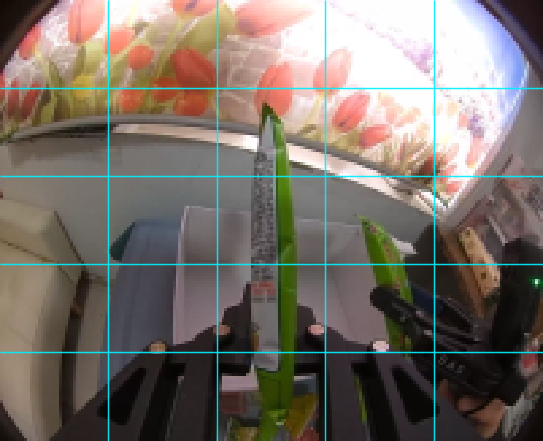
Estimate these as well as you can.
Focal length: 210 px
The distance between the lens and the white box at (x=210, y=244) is 303 millimetres.
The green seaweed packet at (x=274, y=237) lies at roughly 71 millimetres from the camera.
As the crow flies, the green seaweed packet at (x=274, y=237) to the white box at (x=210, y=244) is 249 millimetres.
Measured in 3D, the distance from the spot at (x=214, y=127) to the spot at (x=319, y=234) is 243 millimetres.
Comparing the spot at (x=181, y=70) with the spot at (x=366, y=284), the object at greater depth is the spot at (x=366, y=284).
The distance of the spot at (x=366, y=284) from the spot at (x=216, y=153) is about 355 millimetres.
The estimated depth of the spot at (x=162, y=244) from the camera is 329 millimetres.
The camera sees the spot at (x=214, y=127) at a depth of 297 millimetres.
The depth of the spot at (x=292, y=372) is 63 millimetres.
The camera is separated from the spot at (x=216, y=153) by 365 millimetres.
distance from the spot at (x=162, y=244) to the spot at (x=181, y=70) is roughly 286 millimetres
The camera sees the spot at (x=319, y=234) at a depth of 329 millimetres.
